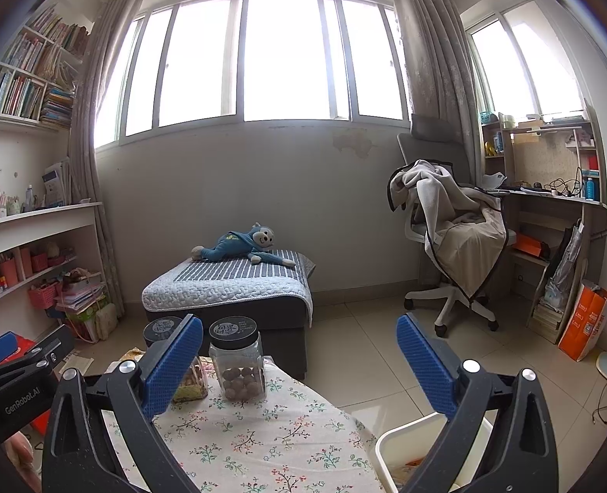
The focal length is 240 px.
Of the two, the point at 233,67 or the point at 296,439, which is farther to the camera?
the point at 233,67

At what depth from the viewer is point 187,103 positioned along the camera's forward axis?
108.4 cm

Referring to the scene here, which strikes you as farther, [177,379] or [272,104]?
[272,104]

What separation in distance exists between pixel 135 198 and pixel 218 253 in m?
0.681

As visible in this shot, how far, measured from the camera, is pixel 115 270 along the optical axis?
3.694 feet

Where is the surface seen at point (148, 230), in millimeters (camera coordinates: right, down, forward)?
(-871, -95, 1148)

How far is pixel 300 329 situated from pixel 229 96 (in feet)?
4.085

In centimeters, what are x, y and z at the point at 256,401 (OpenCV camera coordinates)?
(-9.4, 31.0, 40.1)

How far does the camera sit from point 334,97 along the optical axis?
1.215 metres

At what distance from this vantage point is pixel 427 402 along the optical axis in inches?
23.34

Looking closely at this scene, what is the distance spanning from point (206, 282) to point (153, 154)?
882mm

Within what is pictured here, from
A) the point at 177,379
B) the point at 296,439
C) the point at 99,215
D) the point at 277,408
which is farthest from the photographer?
the point at 99,215

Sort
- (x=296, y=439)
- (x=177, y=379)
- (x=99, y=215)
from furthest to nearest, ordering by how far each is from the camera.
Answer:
(x=99, y=215) > (x=296, y=439) > (x=177, y=379)

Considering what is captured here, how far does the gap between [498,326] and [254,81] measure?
186.5 centimetres

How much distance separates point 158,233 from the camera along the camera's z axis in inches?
45.71

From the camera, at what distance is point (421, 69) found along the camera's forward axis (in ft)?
3.476

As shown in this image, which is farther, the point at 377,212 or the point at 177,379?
the point at 377,212

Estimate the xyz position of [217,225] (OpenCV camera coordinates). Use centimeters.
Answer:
(-45.5, -11.0, 121.2)

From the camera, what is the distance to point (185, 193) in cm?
114.9

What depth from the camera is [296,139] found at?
46.81 inches

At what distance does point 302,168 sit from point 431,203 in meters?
0.681

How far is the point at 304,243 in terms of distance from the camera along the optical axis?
4.282 feet

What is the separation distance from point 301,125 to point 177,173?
2.355 feet
